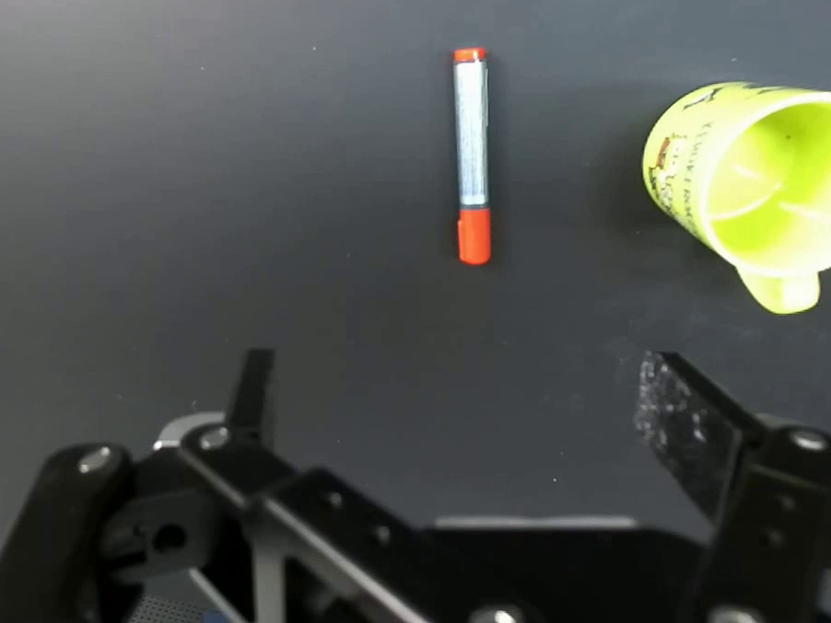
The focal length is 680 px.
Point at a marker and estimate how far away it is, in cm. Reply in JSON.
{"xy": [468, 55], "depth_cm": 38.2}
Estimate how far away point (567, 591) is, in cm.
8.4
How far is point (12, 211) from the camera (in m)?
0.47
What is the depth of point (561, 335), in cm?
45.2
